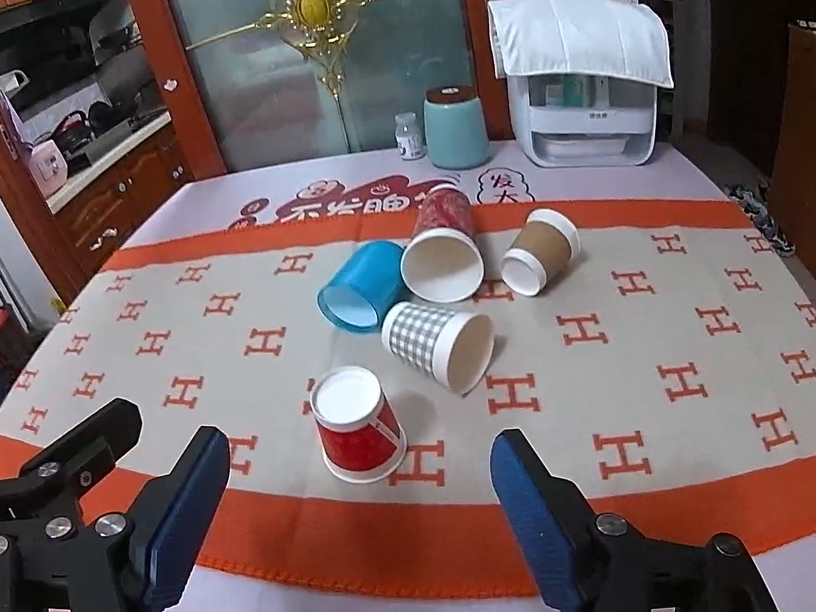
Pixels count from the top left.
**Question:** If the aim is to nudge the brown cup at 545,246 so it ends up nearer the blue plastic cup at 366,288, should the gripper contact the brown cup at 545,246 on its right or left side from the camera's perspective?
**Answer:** right

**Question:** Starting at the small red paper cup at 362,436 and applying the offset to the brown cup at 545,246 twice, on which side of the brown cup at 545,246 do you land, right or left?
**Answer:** right

